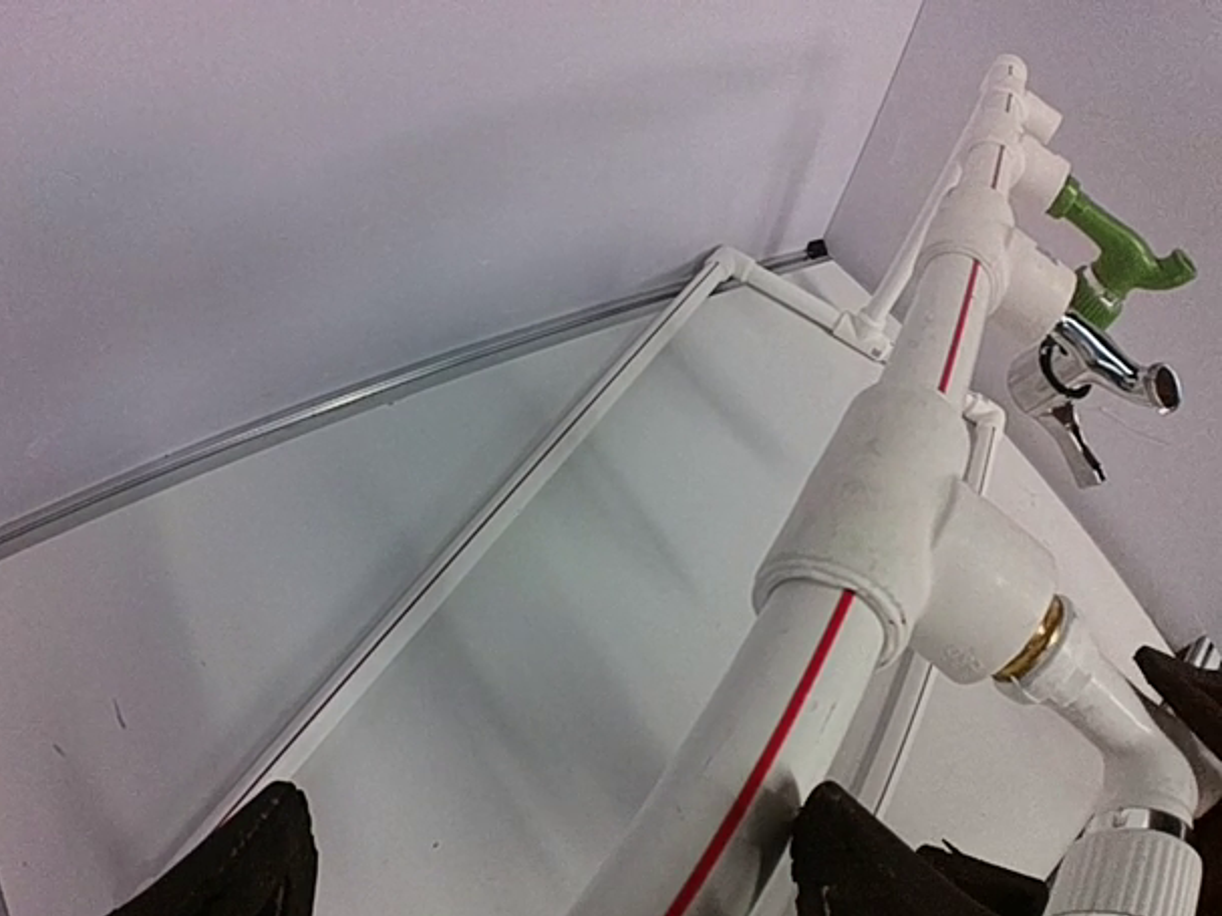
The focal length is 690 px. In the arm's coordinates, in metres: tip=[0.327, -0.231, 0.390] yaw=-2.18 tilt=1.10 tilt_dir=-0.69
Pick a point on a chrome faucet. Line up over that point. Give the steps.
Chrome faucet: at (1049, 377)
Spot straight below the gripper: (473, 895)
Gap right in the picture ≈ 0.210 m
Gap up in the picture ≈ 0.157 m
Picture right, in the arm's axes = (cos(yaw), sin(yaw)) = (cos(-2.18), sin(-2.18)) = (-0.572, -0.820)
Picture up, in the arm's axes = (-sin(yaw), cos(yaw)) = (0.820, -0.572)
Move = gap right · picture right + gap up · picture up = 0.210 · (-0.572, -0.820) + 0.157 · (0.820, -0.572) = (0.009, -0.262) m
Goal = tip + move = (0.327, -0.231) + (0.009, -0.262) = (0.336, -0.493) m
Distance to move = √(0.009² + (-0.262)²) = 0.262 m
Lined up already (within 0.02 m)? 0.262 ≥ 0.02, so no
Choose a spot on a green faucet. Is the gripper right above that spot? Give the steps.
Green faucet: at (1126, 266)
Spot straight below the gripper: (473, 895)
Gap right in the picture ≈ 0.322 m
Gap up in the picture ≈ 0.248 m
Picture right, in the arm's axes = (cos(yaw), sin(yaw)) = (cos(-2.18), sin(-2.18)) = (-0.572, -0.820)
Picture up, in the arm's axes = (-sin(yaw), cos(yaw)) = (0.820, -0.572)
Move = gap right · picture right + gap up · picture up = 0.322 · (-0.572, -0.820) + 0.248 · (0.820, -0.572) = (0.019, -0.406) m
Goal = tip + move = (0.327, -0.231) + (0.019, -0.406) = (0.346, -0.637) m
Distance to move = √(0.019² + (-0.406)²) = 0.406 m
Lined up (within 0.02 m)? 0.406 ≥ 0.02, so no
